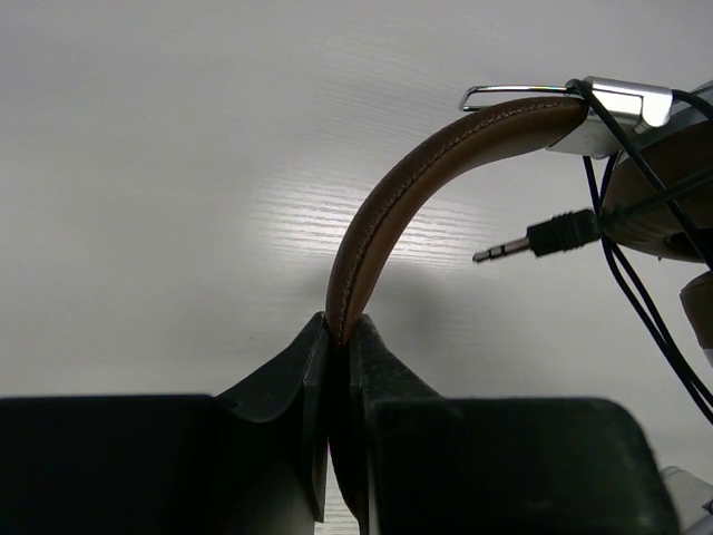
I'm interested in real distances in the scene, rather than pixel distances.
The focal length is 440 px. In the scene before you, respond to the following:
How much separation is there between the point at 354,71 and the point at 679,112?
0.640 feet

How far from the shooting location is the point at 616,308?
0.31 m

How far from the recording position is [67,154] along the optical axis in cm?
22.4

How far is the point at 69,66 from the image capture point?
231 mm

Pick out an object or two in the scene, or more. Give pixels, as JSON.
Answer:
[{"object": "plug", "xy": [534, 236]}]

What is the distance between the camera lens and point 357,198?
0.27 meters

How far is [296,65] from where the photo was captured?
26.8 centimetres

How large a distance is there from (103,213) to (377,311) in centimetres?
15.7

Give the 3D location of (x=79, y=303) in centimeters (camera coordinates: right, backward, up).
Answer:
(-14.0, -21.6, -1.5)

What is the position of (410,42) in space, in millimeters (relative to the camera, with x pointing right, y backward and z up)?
(34, -293, 156)

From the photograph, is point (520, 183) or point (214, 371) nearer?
point (214, 371)

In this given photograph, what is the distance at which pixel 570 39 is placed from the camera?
335 mm

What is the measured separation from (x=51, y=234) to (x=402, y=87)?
0.727 feet

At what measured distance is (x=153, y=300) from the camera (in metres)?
0.23

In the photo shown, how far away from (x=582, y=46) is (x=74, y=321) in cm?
39.5

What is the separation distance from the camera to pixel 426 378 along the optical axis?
0.26m

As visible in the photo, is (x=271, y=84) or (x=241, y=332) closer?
(x=241, y=332)

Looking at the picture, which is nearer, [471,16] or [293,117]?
[293,117]
